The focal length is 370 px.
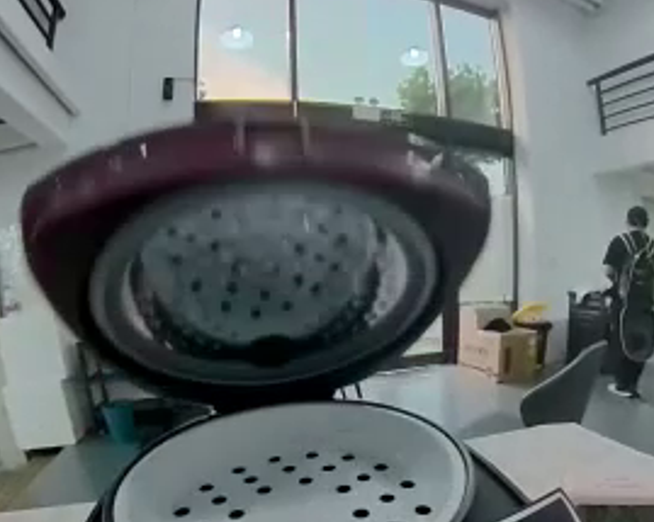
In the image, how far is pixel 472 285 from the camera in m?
4.103

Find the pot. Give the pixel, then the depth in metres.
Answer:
(297,481), 0.222 metres

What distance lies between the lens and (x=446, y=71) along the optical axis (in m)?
4.146

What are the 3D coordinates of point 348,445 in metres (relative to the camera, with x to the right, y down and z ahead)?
(0.016, 0.144, 0.262)

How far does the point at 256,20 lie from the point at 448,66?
218.5cm

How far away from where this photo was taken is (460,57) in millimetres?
4228

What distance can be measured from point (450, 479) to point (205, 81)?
3.884 m

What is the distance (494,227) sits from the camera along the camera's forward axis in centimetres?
421.8

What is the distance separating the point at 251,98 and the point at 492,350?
336.5 cm

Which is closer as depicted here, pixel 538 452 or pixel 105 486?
pixel 538 452

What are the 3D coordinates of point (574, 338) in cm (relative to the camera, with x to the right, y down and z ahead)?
(274.9, 75.4, 349.4)

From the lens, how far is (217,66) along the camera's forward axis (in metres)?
3.429

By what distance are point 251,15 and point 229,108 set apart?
109.9 cm

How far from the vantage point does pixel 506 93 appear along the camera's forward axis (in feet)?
14.242

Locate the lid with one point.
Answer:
(261, 253)

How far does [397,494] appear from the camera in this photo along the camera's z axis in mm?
200

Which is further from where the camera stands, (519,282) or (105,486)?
(519,282)

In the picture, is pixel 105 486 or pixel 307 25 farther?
pixel 307 25

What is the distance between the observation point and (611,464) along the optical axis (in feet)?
1.434
